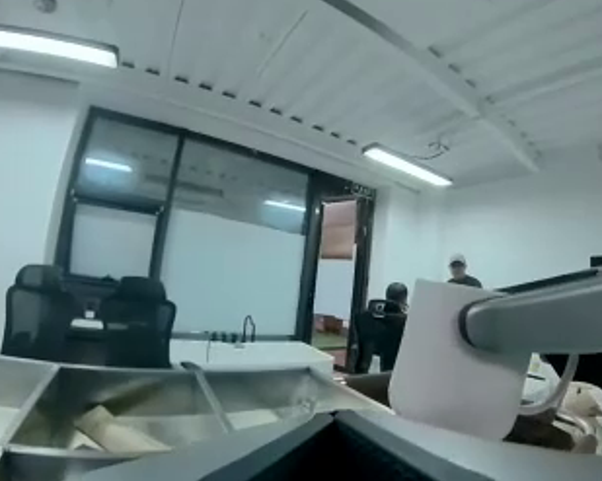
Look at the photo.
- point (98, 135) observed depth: 2.5 m
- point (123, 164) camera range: 2.6 m
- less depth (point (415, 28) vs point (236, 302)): point (415, 28)
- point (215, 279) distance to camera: 3.0 m
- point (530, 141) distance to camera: 2.4 m
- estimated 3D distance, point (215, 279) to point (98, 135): 1.9 m
